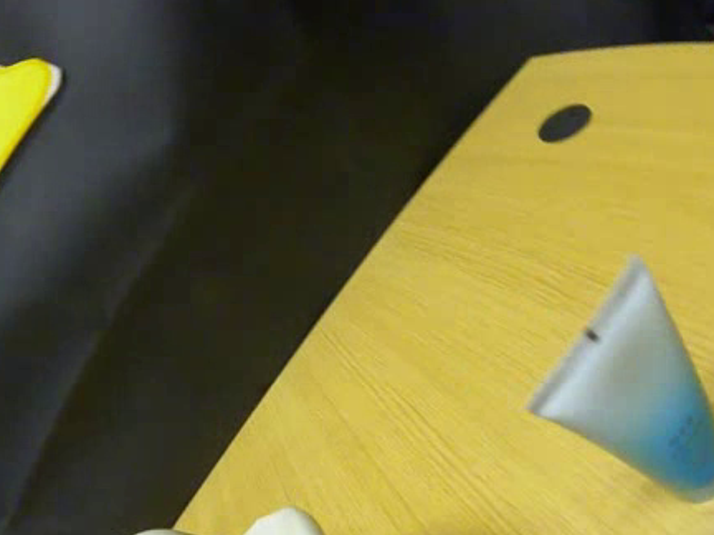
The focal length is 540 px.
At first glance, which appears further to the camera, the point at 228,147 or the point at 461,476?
the point at 228,147

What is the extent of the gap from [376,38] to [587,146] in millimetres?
229

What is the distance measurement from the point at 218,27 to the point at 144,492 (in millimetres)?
517

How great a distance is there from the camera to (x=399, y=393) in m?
0.350

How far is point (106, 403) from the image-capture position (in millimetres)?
435

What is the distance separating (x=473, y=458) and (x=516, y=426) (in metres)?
0.032

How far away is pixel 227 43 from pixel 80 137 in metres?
0.152

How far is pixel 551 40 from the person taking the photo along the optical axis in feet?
1.712

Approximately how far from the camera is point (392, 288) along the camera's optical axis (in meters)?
0.441

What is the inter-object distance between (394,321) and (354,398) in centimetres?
7.7

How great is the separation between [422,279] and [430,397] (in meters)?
0.125

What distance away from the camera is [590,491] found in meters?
0.201

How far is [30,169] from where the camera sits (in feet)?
1.248

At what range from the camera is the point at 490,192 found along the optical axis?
42.3cm

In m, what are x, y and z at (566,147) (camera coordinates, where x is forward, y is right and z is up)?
(0.384, 0.160, 0.116)

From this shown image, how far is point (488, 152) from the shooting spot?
1.527 feet

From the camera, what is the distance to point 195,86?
0.417 metres

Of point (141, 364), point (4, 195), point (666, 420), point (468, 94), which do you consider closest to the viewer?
point (666, 420)

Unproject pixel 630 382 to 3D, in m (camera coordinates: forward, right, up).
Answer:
(0.111, 0.066, -0.027)

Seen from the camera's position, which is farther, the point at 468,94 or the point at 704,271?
the point at 468,94

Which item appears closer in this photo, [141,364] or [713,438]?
[713,438]

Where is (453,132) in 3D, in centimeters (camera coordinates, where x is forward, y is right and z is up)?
(51.7, 9.6, 16.0)

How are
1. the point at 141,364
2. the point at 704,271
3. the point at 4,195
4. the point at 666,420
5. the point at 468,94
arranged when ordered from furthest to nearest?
the point at 468,94 → the point at 141,364 → the point at 4,195 → the point at 704,271 → the point at 666,420
